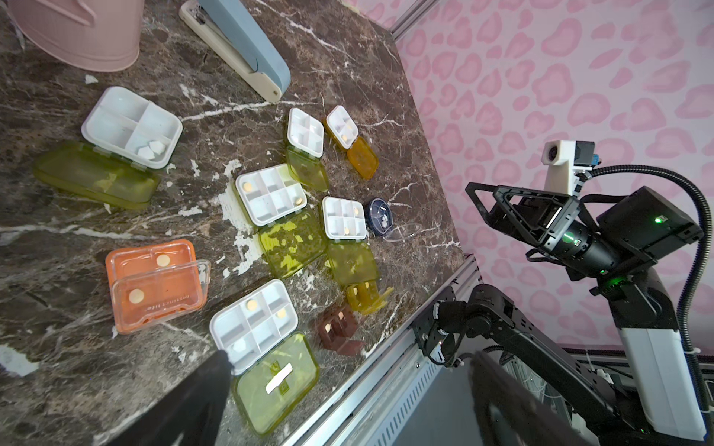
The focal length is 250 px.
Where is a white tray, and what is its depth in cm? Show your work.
Location: (246, 332)
Edges: (240, 298), (271, 348)
Size in pixels = sqrt((271 - 240)^2 + (348 - 298)^2) = 59 px
True size ≈ 6.5 cm
Depth = focal length * true size / size in pixels = 250 * 6.5 / 59 = 27.5 cm
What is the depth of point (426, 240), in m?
0.63
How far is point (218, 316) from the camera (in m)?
0.26
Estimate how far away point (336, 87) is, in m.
0.52
